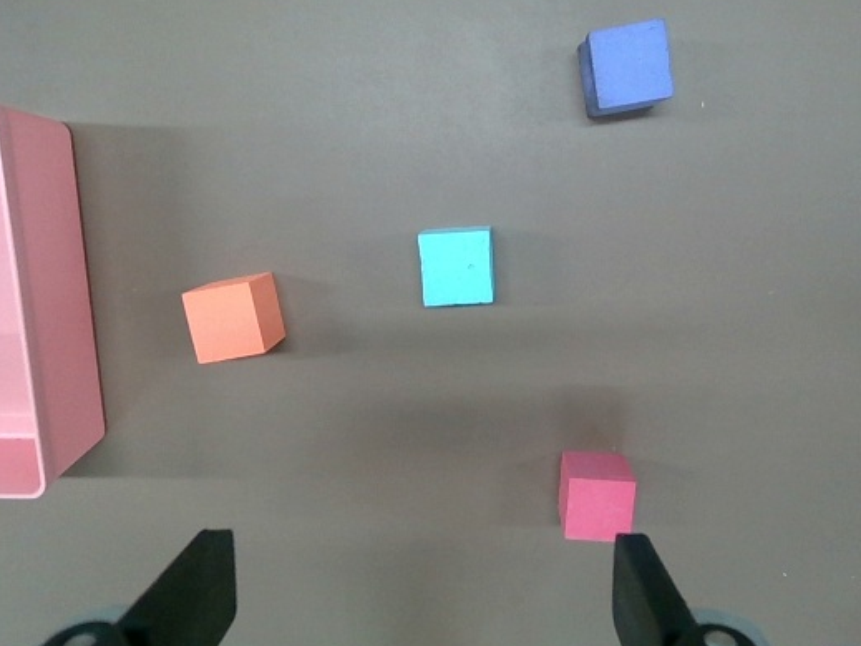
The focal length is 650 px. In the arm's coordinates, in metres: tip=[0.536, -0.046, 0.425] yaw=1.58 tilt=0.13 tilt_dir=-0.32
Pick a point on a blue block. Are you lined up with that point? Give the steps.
Blue block: pixel (453, 254)
Spot straight below the gripper: (474, 284)
Offset right in the picture ≈ -0.017 m
Offset up in the picture ≈ 0.025 m
Picture right, in the arm's axes = (cos(yaw), sin(yaw)) = (cos(1.58), sin(1.58)) = (-0.009, 1.000)
Picture up, in the arm's axes = (-sin(yaw), cos(yaw)) = (-1.000, -0.009)
Move = offset right × picture right + offset up × picture up = -0.017 × (-0.009, 1.000) + 0.025 × (-1.000, -0.009) = (-0.025, -0.017) m
Target = tip + move = (0.536, -0.046) + (-0.025, -0.017) = (0.511, -0.063) m
Length of the move = √((-0.025)² + (-0.017)²) = 0.030 m
Lined up (within 0.02 m)? 0.030 ≥ 0.02, so no
